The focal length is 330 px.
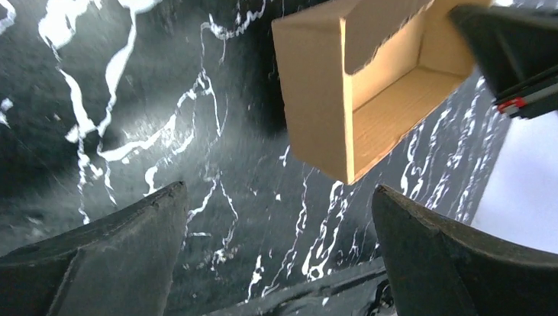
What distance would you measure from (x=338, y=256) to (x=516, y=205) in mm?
508

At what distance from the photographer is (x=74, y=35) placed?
0.466 ft

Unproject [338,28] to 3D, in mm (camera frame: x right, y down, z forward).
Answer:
(27, -59, 149)

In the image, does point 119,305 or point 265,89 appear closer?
point 119,305

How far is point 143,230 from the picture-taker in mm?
103

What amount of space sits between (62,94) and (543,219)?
0.786 metres

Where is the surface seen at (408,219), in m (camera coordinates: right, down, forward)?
(0.042, 0.020, 0.106)

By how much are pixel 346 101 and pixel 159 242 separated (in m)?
0.110

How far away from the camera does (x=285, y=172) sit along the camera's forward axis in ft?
0.852

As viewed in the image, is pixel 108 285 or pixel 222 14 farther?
pixel 222 14

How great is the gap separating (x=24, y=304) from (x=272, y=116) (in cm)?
18.7

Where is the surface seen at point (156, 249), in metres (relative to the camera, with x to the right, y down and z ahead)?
(-0.042, 0.031, 0.114)

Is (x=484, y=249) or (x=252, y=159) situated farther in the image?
(x=252, y=159)

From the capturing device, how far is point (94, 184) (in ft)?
0.555

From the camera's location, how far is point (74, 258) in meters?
0.070

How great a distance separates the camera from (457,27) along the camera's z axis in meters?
0.267

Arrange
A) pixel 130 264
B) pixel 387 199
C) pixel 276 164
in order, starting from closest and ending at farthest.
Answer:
pixel 130 264
pixel 387 199
pixel 276 164

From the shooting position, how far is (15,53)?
132 mm

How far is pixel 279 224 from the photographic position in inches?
10.84

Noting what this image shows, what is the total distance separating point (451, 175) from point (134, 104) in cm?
49.0

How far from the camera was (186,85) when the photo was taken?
0.183 metres

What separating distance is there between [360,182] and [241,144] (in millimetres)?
163

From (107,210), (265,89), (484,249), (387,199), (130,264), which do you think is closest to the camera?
(484,249)
